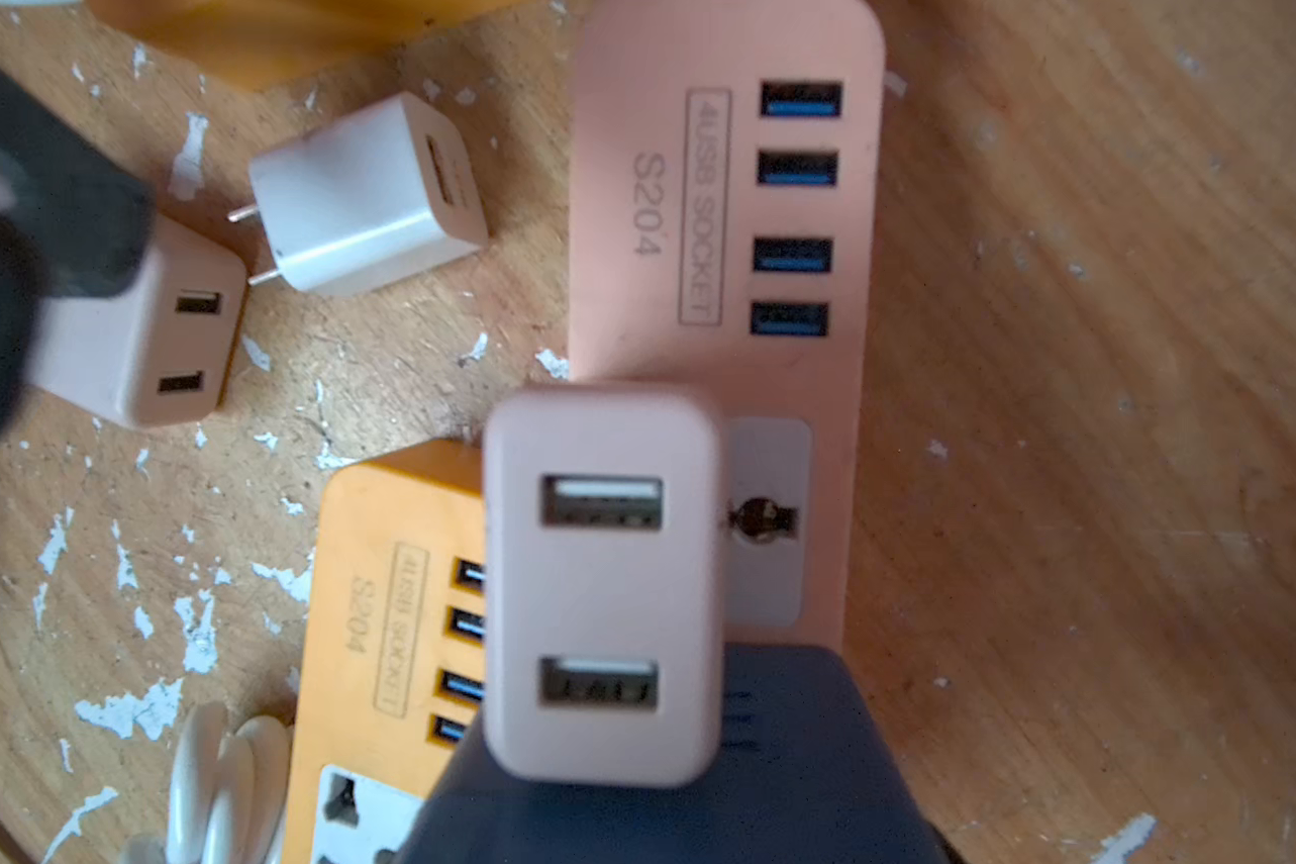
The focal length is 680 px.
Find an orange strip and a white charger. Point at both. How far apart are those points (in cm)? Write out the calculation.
Orange strip: at (391, 640), depth ≈ 13.0 cm
White charger: at (365, 197), depth ≈ 12.8 cm
Difference across the image ≈ 7.8 cm
Depth difference = 13.0 - 12.8 = 0.2 cm
Straight-line distance = sqrt(difference across the image^2 + depth difference^2) = sqrt(7.8^2 + 0.2^2) = 7.8 cm
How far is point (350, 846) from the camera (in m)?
0.136
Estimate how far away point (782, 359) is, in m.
0.106
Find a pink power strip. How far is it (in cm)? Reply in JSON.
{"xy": [718, 197], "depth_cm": 10.5}
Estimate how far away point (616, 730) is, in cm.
7.0
